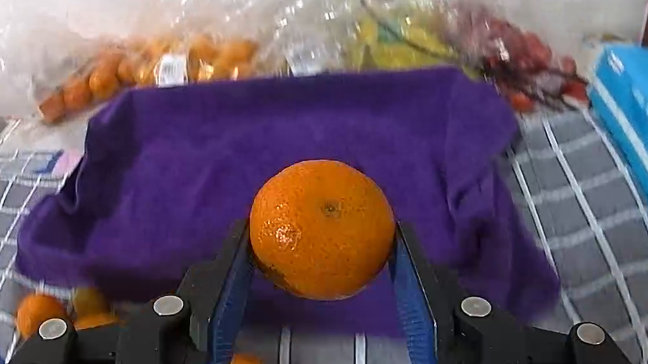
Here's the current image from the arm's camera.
Depth reading at the orange seen at (323, 228)?
10.1 cm.
Could you tell me the width of the orange seen at (323, 228)?
4.1 cm.
